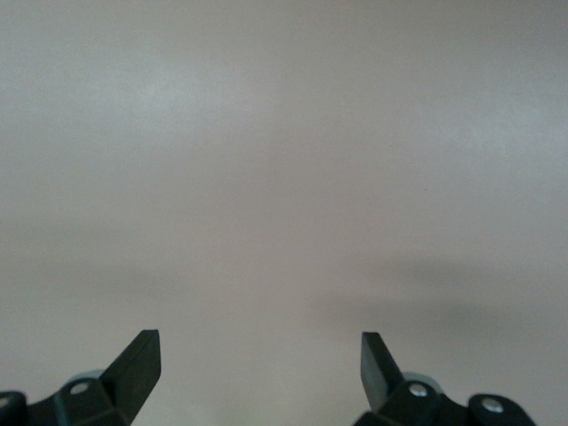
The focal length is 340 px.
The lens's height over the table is 0.513m.
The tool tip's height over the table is 0.360m.
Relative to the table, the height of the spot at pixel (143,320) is 0.000m.
